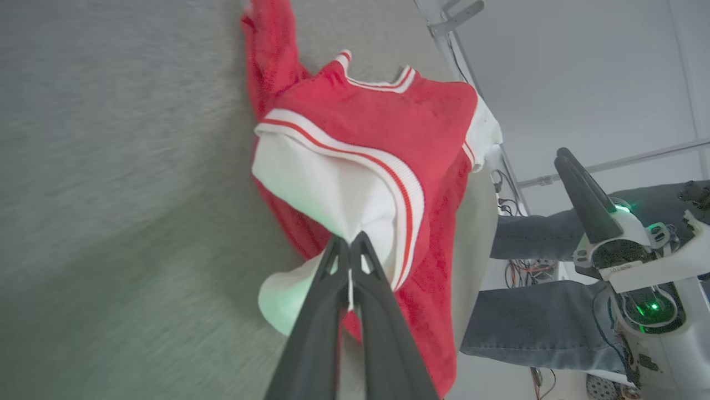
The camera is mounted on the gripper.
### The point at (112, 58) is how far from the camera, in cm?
12.4 centimeters.

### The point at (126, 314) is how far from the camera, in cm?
10.8 centimeters.

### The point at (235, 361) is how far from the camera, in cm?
13.5 centimeters.

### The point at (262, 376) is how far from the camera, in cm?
14.3 centimeters.

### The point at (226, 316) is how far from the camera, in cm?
13.6 centimeters.

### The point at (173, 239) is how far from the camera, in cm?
12.6 centimeters.

